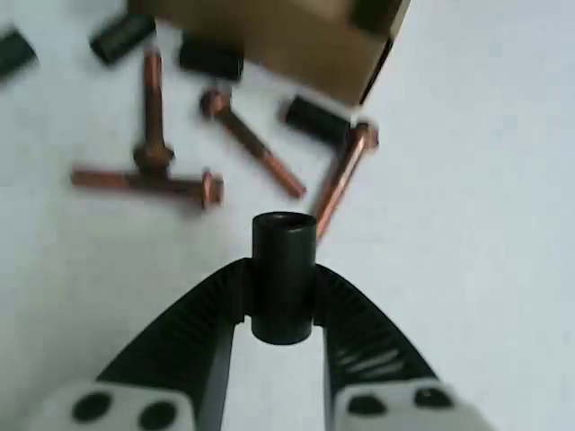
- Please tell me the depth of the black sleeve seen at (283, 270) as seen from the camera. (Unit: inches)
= 4.9
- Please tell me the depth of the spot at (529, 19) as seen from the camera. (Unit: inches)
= 11.7
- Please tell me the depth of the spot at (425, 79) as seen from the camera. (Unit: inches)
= 10.3
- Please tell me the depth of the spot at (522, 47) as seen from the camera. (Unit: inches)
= 11.2
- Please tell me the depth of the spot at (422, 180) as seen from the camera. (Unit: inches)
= 9.2
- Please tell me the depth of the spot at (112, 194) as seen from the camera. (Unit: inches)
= 8.0
